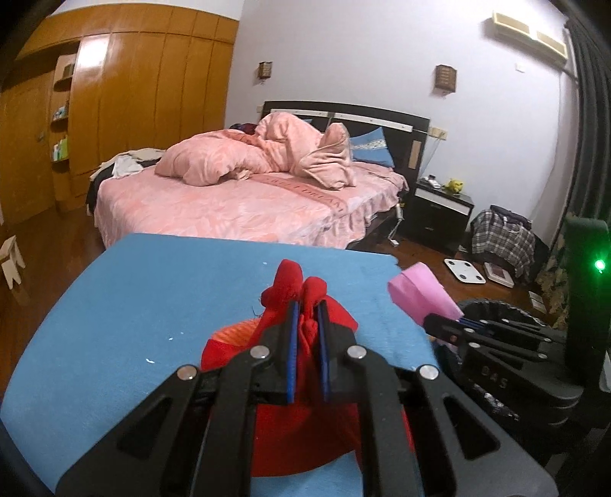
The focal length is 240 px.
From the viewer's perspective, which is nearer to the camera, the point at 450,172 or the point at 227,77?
the point at 450,172

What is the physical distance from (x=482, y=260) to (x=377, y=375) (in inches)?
83.26

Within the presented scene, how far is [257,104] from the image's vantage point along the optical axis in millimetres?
2650

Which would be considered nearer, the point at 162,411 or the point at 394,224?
the point at 162,411

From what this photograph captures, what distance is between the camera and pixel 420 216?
67.04 inches

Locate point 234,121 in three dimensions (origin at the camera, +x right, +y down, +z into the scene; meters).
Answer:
(-1.073, -1.915, 2.970)

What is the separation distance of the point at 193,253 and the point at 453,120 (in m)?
2.225

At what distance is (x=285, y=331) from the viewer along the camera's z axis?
90 mm

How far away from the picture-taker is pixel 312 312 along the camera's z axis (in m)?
0.114

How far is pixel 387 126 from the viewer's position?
186.7cm

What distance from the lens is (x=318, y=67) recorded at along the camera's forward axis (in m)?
2.020

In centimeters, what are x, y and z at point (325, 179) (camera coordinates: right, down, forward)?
(8.3, -32.8, 104.7)

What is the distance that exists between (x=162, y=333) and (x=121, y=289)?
12.6 centimetres

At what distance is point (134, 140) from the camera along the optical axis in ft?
6.718

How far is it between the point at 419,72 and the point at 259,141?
66.96 inches

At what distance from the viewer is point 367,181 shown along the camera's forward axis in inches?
55.35

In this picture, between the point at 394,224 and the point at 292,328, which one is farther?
the point at 394,224
